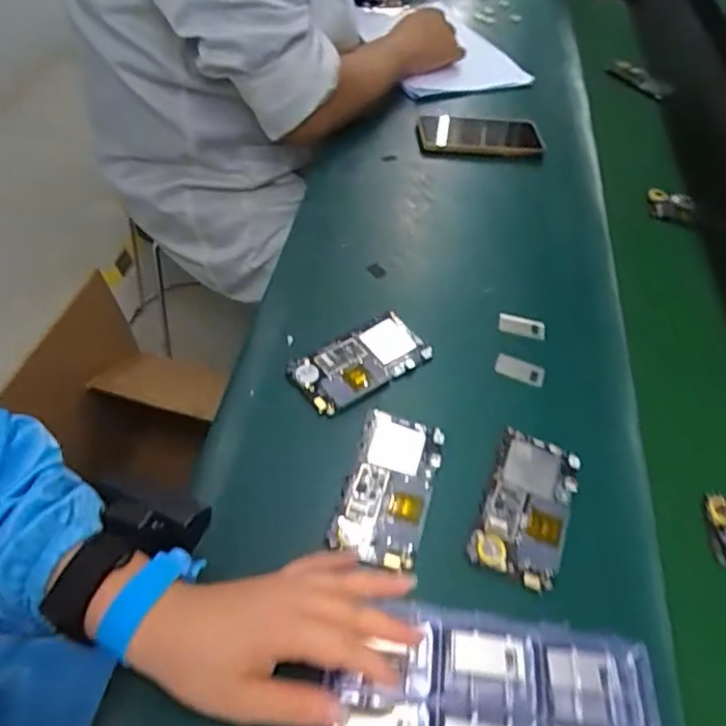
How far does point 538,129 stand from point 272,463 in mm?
633

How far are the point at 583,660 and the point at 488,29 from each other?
1.04 m

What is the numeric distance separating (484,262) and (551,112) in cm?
34.0

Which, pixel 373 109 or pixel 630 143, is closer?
pixel 373 109

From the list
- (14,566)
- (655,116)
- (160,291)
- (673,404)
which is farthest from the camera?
(160,291)

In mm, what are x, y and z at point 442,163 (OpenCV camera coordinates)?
(104, -261, 819)

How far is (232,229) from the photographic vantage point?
3.054 ft

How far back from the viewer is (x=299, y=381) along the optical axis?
0.54m

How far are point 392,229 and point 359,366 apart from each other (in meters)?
0.22

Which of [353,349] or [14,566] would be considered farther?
[353,349]

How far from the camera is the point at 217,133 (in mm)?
857

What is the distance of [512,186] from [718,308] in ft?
1.09

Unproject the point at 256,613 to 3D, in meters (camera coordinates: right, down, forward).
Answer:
(-0.058, 0.136, 0.340)

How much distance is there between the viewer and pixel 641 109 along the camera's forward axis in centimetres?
102.4

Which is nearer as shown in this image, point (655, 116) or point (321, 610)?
point (321, 610)

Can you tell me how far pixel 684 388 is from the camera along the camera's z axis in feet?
2.88

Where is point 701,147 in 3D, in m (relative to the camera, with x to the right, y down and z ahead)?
(0.653, -0.416, 1.205)

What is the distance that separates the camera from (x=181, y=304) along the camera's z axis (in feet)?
5.10

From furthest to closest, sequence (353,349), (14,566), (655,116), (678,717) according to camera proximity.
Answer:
(655,116) > (353,349) > (678,717) > (14,566)

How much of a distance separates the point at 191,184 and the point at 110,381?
1.013 ft

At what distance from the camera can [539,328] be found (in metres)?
0.62

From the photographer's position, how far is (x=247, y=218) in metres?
0.94

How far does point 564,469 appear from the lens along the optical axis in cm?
50.8
